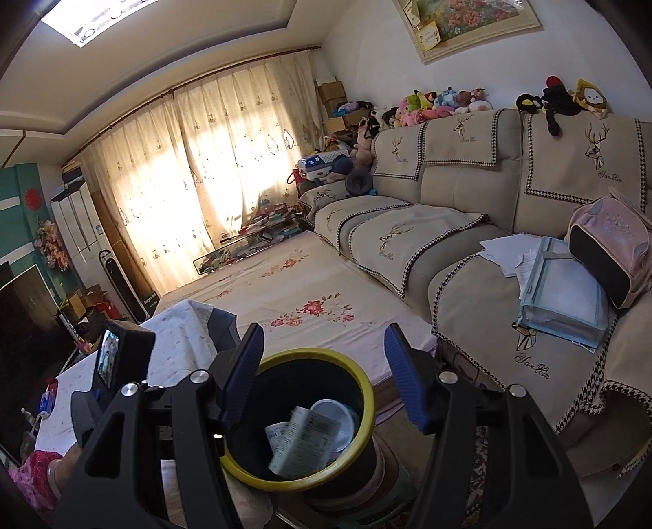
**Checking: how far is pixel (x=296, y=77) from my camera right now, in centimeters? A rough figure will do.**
231 centimetres

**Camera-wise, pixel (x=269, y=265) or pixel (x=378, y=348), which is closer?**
pixel (x=378, y=348)

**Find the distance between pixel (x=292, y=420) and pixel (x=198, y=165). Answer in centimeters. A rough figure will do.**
282 centimetres

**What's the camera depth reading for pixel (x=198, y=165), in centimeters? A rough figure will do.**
239 centimetres

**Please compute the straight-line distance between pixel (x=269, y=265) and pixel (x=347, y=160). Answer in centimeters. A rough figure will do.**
118 centimetres

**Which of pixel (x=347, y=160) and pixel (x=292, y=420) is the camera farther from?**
pixel (x=347, y=160)

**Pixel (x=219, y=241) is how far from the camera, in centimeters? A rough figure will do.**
277 centimetres

